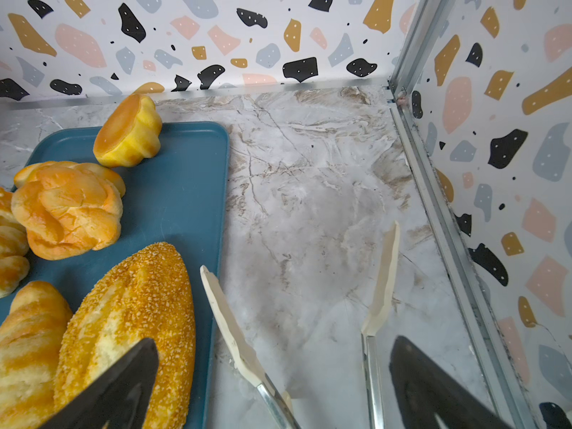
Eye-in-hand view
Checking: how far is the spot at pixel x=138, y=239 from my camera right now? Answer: 10.3 inches
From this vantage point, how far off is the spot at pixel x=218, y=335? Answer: 8.9 inches
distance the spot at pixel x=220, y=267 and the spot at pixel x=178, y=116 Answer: 9.3 inches
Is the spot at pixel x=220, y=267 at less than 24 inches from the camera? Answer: yes
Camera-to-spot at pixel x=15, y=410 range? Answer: 6.3 inches
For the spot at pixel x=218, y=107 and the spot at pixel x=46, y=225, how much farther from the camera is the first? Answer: 6.0 inches
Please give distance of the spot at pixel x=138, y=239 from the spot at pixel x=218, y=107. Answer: 8.5 inches
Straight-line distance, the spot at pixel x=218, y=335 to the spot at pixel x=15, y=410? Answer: 5.7 inches
